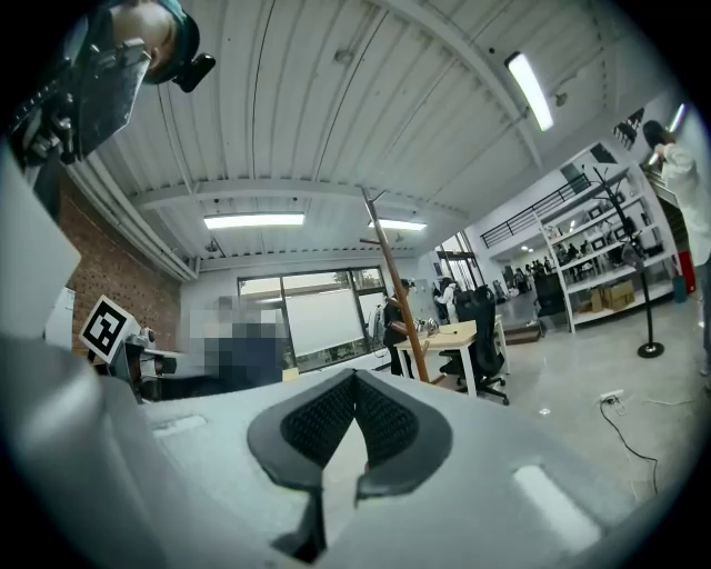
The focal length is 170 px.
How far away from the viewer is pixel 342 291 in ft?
13.21

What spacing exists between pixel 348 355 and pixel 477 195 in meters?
4.38

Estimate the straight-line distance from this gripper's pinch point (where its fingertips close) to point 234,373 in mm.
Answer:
209

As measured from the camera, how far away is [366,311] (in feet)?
13.61

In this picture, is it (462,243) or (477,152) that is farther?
(462,243)

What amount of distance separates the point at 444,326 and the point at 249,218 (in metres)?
2.88

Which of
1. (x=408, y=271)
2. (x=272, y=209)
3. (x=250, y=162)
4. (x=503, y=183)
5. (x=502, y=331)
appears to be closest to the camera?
(x=250, y=162)

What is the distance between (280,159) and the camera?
4.673 feet

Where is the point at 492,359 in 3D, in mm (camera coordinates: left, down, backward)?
(-1196, 660, -1206)

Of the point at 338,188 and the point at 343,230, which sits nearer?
the point at 338,188

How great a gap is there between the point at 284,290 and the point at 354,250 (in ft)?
6.18

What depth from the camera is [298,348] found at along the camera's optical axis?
128.08 inches

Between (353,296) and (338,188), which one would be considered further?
(353,296)

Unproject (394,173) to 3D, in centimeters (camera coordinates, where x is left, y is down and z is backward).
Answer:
(-47.6, -150.8, -199.0)

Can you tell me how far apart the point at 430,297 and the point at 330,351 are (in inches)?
110.83

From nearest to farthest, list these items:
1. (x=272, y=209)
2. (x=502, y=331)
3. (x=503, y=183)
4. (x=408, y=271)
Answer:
1. (x=502, y=331)
2. (x=272, y=209)
3. (x=503, y=183)
4. (x=408, y=271)

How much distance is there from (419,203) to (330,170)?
161.9 centimetres

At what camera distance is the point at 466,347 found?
1254 mm

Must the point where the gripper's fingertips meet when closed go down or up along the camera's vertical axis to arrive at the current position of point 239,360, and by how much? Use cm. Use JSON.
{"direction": "down", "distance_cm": 5.5}

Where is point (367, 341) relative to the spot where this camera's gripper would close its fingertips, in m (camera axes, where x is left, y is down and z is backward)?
(-0.192, 1.296, -3.838)

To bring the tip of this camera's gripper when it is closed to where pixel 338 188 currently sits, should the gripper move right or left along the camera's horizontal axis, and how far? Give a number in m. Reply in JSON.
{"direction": "left", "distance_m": 0.264}

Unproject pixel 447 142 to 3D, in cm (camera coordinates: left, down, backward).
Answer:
(-107.7, -176.3, -155.3)

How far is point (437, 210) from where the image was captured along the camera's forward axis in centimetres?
280.9

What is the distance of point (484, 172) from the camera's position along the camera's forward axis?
2093mm

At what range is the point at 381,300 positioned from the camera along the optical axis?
14.558ft

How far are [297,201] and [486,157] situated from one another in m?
2.85

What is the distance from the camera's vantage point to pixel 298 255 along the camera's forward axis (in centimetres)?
342.6
